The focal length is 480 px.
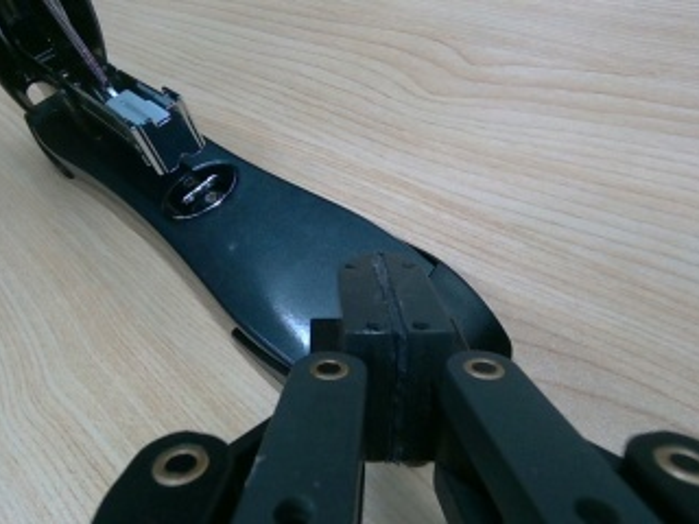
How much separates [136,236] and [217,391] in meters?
0.078

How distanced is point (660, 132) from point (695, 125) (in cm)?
1.1

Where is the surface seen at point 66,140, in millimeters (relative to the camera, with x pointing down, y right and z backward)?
(-50, -117, -192)

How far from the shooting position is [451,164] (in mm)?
166

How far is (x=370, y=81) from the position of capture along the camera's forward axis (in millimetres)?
209

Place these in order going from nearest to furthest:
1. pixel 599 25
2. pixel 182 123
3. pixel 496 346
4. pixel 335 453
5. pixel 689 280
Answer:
pixel 335 453 < pixel 496 346 < pixel 689 280 < pixel 182 123 < pixel 599 25

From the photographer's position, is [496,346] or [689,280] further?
[689,280]

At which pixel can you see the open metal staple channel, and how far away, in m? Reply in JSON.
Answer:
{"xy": [136, 116], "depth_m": 0.140}

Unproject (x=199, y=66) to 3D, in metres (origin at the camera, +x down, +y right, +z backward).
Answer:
(-0.105, -0.080, -0.251)

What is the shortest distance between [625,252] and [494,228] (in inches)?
1.38

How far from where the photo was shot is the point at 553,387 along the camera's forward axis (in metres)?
0.112

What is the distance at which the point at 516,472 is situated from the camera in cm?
5.1

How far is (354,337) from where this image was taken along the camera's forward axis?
0.243 ft

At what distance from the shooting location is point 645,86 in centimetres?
17.2

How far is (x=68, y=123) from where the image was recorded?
196 millimetres

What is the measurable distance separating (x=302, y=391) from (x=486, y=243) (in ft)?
0.306

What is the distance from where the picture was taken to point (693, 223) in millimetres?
132

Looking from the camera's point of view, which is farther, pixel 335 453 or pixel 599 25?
pixel 599 25
